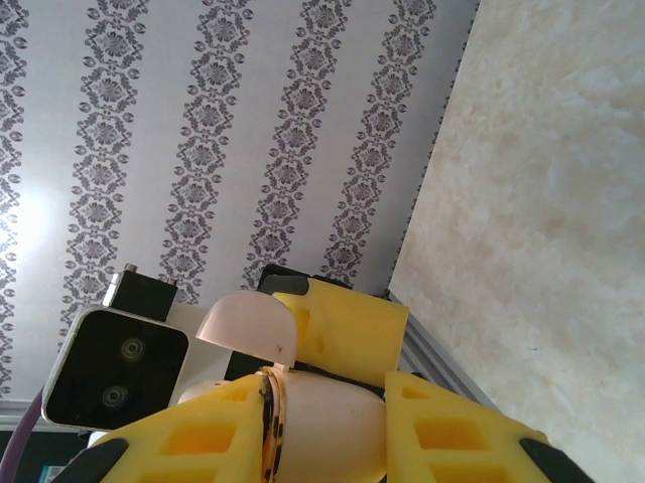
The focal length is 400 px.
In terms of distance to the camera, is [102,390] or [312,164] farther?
[312,164]

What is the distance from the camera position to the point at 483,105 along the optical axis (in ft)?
1.690

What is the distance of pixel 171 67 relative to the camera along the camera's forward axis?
1.830ft

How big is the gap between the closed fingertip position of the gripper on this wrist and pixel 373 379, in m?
0.014

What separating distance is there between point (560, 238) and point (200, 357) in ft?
1.127

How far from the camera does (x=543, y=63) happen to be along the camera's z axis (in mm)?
426

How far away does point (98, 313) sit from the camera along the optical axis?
14.4 centimetres

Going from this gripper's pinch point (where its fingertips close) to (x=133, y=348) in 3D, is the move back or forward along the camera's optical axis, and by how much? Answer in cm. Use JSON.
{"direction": "forward", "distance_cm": 5.6}

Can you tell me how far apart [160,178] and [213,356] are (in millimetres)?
496

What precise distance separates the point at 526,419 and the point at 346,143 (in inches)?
18.16

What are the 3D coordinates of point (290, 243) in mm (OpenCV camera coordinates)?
(-55, -5, 683)

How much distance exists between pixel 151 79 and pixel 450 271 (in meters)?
0.492

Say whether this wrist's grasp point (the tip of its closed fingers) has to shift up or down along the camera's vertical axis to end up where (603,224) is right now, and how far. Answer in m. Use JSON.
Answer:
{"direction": "up", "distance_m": 0.053}

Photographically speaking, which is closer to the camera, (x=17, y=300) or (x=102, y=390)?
(x=102, y=390)

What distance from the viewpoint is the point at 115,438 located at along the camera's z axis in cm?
6.4

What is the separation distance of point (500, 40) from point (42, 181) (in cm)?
65.6

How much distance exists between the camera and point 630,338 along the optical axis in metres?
0.295

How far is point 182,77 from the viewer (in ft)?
1.855

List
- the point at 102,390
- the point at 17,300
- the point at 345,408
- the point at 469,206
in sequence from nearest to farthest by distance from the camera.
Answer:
the point at 345,408 < the point at 102,390 < the point at 469,206 < the point at 17,300

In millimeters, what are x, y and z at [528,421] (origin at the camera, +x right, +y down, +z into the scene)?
(192, 164, 366)

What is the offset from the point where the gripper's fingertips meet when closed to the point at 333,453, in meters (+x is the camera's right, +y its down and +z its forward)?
(0.001, 0.007, -0.013)

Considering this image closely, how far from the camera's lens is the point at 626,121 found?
327 mm

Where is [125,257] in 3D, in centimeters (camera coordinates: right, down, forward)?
(-31.3, 1.8, 62.6)

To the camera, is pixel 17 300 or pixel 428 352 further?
pixel 17 300

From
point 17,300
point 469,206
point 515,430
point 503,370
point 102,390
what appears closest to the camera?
point 515,430

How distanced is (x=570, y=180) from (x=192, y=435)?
15.87 inches

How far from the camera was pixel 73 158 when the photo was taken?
0.565m
